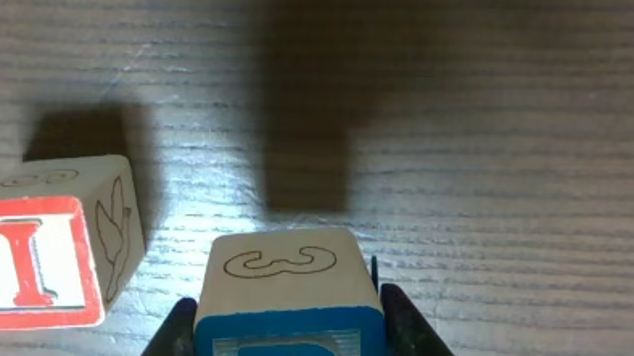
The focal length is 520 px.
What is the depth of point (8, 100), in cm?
13.2
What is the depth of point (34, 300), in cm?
11.2
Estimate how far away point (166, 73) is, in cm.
12.8
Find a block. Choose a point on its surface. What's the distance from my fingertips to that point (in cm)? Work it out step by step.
Where the fingertips would meet: pixel (273, 341), depth ≈ 9.5 cm
Block: pixel (288, 321), depth ≈ 7.9 cm
Forward = object depth − fingertip depth = 7.9 − 9.5 = -1.6 cm
Right of the fingertips ≈ 0.2 cm
Down from the fingertips ≈ -0.9 cm
Distance = √(forward² + right² + down²) = √((-1.6)² + 0.2² + (-0.9)²) = 1.8 cm
